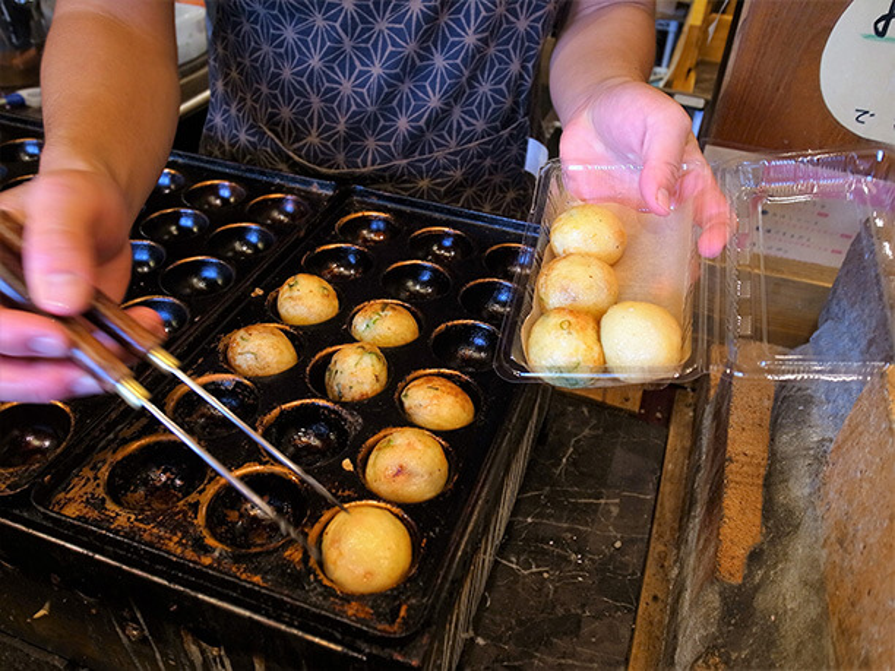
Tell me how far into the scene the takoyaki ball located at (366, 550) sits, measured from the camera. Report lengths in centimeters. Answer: Roughly 40 centimeters
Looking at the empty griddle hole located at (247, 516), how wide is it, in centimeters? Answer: Roughly 5 centimeters
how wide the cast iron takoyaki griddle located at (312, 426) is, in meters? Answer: Roughly 0.17 meters
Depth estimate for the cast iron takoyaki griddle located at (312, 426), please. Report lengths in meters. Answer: Roughly 0.49 meters
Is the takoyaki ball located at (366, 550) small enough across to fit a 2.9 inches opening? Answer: Yes
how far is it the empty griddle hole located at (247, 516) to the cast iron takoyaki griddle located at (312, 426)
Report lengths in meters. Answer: Roughly 0.06 meters
